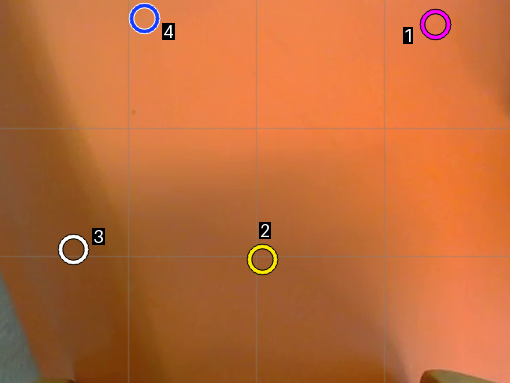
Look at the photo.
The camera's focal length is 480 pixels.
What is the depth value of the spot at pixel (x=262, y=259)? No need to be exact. About 7 cm.
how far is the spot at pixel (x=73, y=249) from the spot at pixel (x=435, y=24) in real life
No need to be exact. Straight line: 9 cm.
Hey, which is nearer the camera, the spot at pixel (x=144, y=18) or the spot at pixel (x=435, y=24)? Pretty sure it's the spot at pixel (x=144, y=18).
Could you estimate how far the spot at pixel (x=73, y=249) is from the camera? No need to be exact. Depth: 6 cm.
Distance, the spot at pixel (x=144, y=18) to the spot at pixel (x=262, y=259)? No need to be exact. Around 4 cm, point to point.
